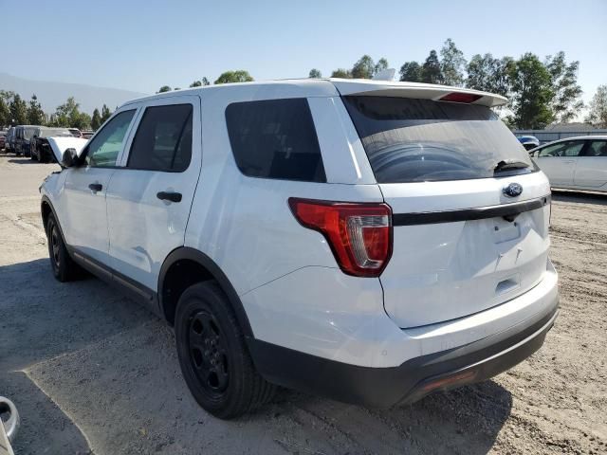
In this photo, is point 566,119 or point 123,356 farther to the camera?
point 566,119

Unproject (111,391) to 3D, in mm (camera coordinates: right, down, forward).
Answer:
(-1231, 1055, 2930)

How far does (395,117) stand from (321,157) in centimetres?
43

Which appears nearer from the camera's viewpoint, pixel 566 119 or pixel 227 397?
pixel 227 397

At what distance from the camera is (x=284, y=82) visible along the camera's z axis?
2396mm

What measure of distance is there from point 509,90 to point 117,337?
74.4 meters

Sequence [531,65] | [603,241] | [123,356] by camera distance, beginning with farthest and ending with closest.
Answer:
1. [531,65]
2. [603,241]
3. [123,356]

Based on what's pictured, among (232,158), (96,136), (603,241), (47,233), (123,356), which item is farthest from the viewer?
(603,241)

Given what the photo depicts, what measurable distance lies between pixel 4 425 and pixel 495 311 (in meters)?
2.60

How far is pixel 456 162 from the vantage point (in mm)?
2189

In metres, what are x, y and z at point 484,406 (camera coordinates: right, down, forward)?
(1.09, 1.08, 2.76)

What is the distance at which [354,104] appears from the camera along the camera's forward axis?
2.11 metres

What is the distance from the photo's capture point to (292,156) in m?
2.19

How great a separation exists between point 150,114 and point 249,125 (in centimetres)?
128

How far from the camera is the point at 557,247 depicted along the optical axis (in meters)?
6.45

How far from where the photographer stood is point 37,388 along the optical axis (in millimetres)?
2990

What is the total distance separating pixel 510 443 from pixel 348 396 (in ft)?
3.57

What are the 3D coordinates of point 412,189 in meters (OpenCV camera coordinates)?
(0.46, -0.16, 1.94)

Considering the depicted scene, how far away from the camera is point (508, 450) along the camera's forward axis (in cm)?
238

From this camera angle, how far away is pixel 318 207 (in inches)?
77.2

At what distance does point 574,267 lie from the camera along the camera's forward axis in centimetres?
550

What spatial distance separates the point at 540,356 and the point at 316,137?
2507 millimetres

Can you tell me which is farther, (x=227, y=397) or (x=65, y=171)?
(x=65, y=171)
